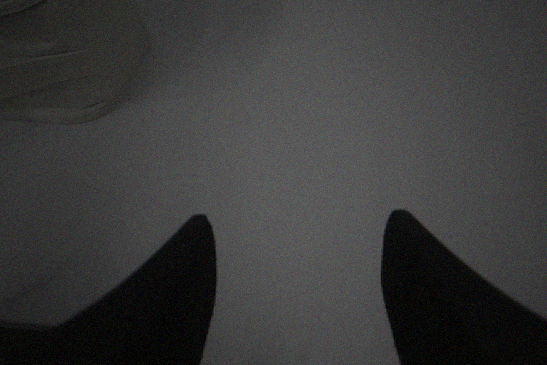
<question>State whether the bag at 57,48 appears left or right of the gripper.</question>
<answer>Left</answer>
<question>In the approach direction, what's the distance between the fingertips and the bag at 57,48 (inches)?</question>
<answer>10.3 inches</answer>
